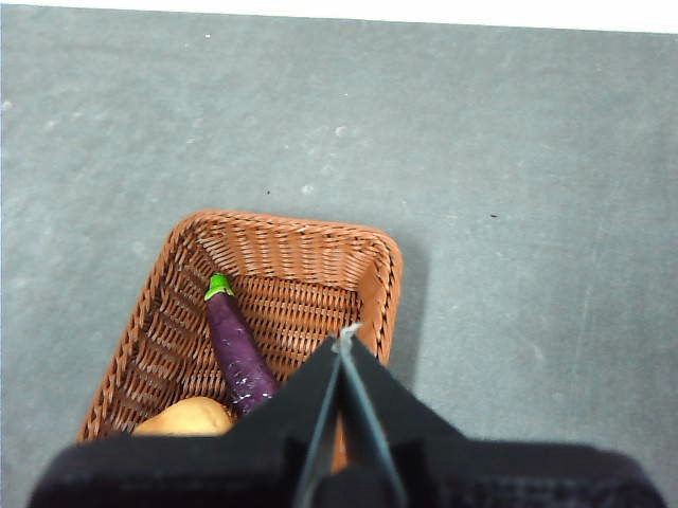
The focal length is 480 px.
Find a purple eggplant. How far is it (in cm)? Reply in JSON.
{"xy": [248, 376], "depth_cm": 34.0}
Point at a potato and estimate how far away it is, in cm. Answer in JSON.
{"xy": [196, 415], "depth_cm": 31.2}
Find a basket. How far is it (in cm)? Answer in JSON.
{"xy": [307, 277], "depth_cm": 41.5}
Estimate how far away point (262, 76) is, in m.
0.576
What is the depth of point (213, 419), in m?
0.314
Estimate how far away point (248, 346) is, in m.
0.354
